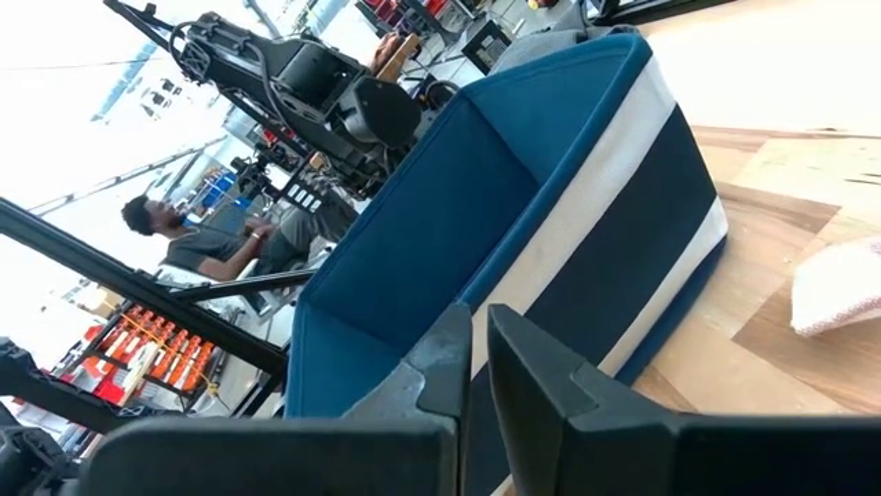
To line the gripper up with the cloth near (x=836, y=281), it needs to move 16.4 cm right.
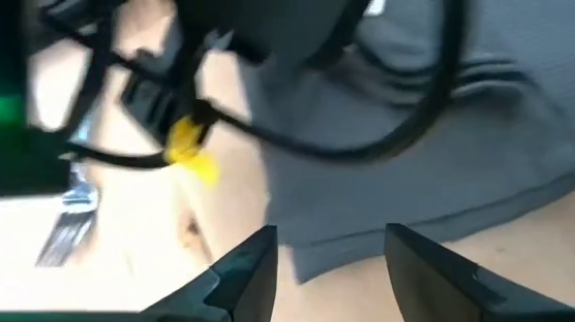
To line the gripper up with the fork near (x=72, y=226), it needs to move 16.9 cm left.
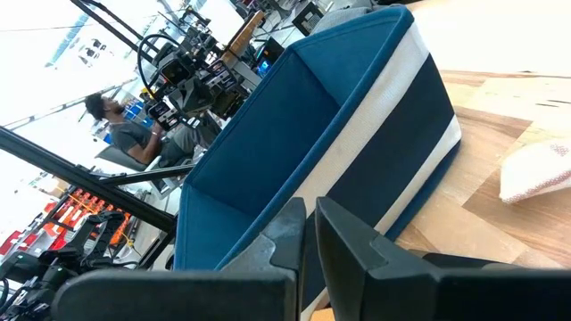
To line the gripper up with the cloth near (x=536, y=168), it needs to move 15.8 cm right.
